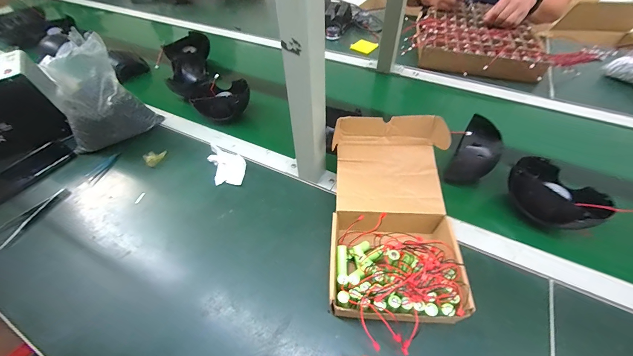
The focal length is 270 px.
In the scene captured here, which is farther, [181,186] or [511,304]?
[181,186]

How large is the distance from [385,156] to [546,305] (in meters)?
0.299

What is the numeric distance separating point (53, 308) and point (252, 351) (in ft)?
0.993

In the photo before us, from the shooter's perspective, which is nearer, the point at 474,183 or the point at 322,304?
the point at 322,304

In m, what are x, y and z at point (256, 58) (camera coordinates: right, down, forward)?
(-0.302, -0.599, 1.342)

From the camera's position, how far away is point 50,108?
562 millimetres

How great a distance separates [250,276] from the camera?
0.399m

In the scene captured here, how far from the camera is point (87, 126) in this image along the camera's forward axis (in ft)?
1.715

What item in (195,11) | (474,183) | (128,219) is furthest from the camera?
(195,11)

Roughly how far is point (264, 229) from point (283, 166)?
0.137 metres

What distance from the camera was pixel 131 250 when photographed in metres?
0.434

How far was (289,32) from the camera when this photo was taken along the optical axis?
0.303 metres

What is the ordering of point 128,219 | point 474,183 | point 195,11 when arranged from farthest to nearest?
point 195,11
point 474,183
point 128,219

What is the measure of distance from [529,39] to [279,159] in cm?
77.3

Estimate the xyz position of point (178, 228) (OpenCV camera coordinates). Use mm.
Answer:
(-232, 85, 449)

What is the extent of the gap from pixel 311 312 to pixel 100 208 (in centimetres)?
42.5

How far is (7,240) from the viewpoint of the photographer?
0.451m

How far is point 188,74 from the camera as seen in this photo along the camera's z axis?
2.335 feet

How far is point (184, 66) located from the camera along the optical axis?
703 mm

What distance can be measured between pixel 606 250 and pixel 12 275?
3.405ft

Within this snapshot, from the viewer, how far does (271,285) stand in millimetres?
390

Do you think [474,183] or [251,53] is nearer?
[474,183]

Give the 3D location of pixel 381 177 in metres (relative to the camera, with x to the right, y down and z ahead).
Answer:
(0.105, -0.001, 0.434)
